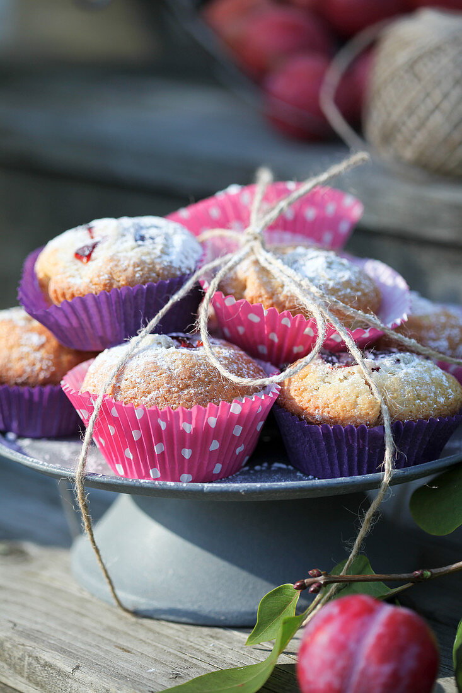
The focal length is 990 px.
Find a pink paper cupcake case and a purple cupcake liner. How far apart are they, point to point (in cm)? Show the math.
Pink paper cupcake case: pixel (172, 433), depth ≈ 30.8 cm
Purple cupcake liner: pixel (107, 310), depth ≈ 33.4 cm
Offset across the image ≈ 4.5 cm
Depth offset = 33.4 − 30.8 = 2.6 cm
Straight-line distance = √(offset across the image² + depth offset²) = √(4.5² + 2.6²) = 5.2 cm
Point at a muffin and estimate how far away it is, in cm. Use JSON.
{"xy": [173, 409], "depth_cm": 31.0}
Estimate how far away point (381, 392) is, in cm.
31.1
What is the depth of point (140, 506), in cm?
36.0
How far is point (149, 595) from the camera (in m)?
0.34
